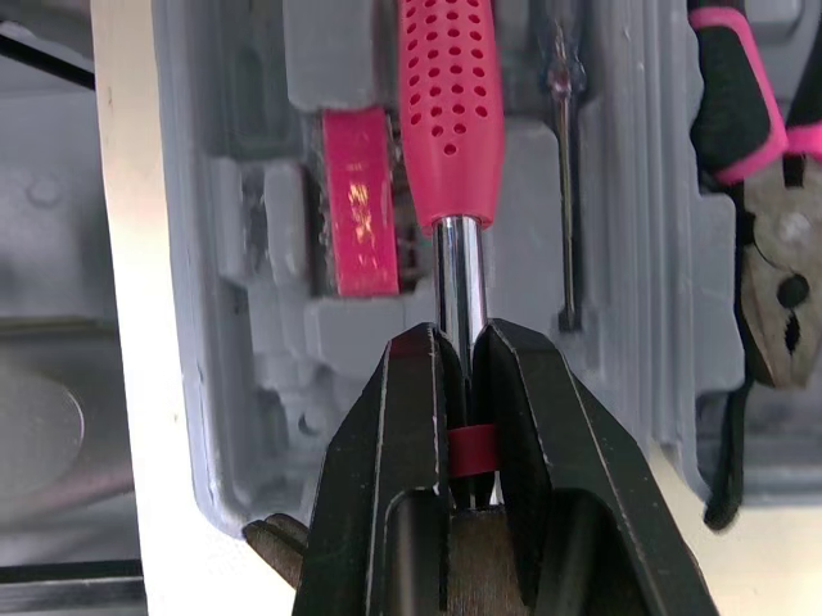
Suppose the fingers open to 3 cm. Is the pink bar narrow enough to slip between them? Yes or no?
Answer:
Yes.
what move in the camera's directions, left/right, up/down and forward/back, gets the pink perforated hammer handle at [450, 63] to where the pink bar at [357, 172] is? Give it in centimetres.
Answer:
2.1 to the left, 1.5 down and 2.5 forward
